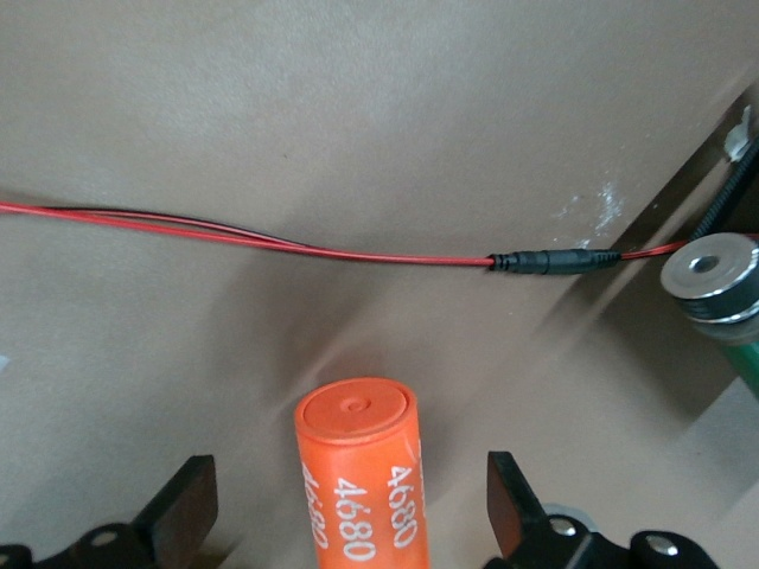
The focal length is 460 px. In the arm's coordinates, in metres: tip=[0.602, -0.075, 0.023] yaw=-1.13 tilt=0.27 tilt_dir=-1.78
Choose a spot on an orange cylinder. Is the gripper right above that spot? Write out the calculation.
Orange cylinder: at (355, 474)
Spot straight below the gripper: (354, 463)
Offset right in the picture: about -0.001 m
Offset up in the picture: about 0.004 m
Picture right, in the arm's axes = (cos(yaw), sin(yaw)) = (cos(-1.13), sin(-1.13)) = (0.427, -0.904)
Picture up, in the arm's axes = (-sin(yaw), cos(yaw)) = (0.904, 0.427)
Move = offset right * picture right + offset up * picture up = -0.001 * (0.427, -0.904) + 0.004 * (0.904, 0.427) = (0.003, 0.003) m
Target = tip + move = (0.602, -0.075) + (0.003, 0.003) = (0.605, -0.072) m
Distance to move = sqrt(0.003^2 + 0.003^2) = 0.004 m
Lined up (within 0.02 m)? 0.004 < 0.02, so yes
